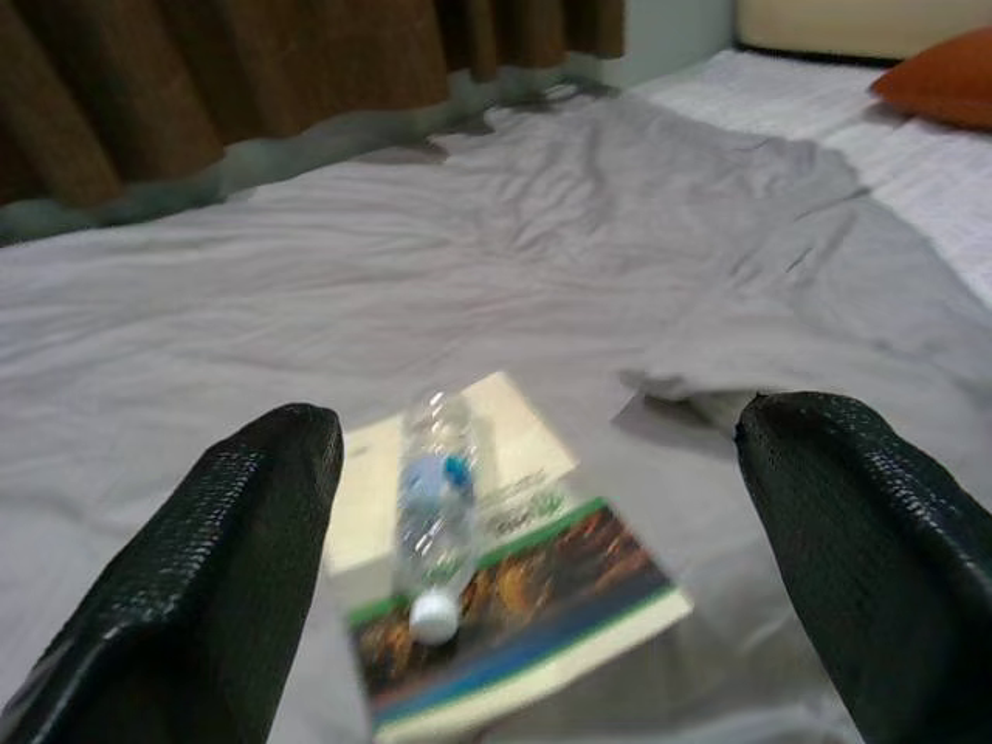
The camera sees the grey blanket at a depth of 0.773m.
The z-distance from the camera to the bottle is 0.423m.
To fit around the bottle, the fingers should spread 0.052m.
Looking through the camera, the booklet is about 0.406m away.
